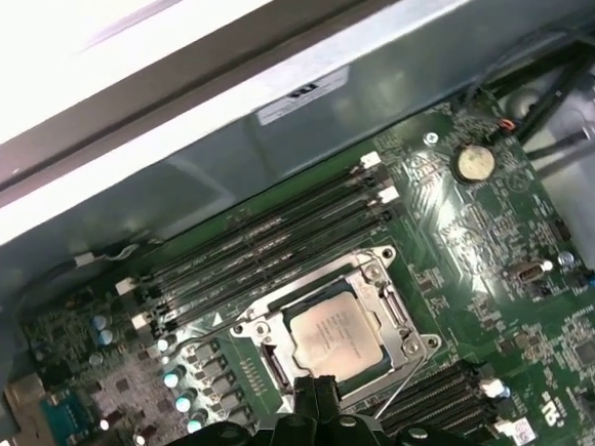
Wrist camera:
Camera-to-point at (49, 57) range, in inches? 10.2 inches
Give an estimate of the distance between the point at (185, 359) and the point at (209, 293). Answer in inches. 1.6 inches
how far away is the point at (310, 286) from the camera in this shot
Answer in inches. 8.9 inches
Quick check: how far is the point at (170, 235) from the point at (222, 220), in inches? 1.2 inches
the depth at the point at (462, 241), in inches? 9.1 inches
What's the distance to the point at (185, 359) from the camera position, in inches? 8.9 inches
